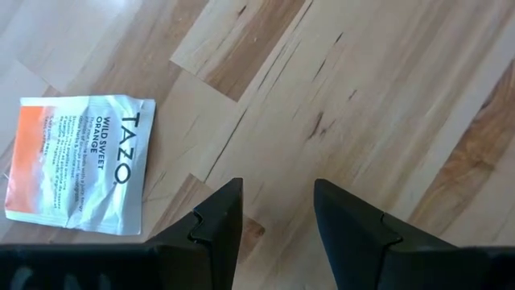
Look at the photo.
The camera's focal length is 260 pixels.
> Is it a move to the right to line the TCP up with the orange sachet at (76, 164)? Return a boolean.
false
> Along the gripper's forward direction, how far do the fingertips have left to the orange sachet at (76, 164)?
about 2.0 cm
